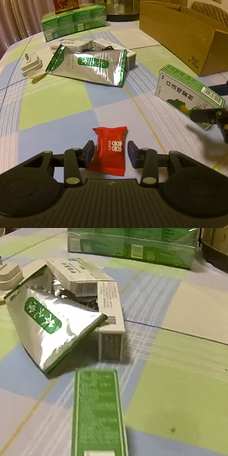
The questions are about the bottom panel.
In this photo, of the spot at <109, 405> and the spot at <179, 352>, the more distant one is the spot at <179, 352>.
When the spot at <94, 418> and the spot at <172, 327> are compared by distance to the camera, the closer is the spot at <94, 418>.
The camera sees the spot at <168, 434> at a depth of 22.4cm.
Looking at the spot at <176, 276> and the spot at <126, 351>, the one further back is the spot at <176, 276>.
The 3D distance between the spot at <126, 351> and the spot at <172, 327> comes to 8.6cm.
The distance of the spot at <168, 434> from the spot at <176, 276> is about 36.1cm.
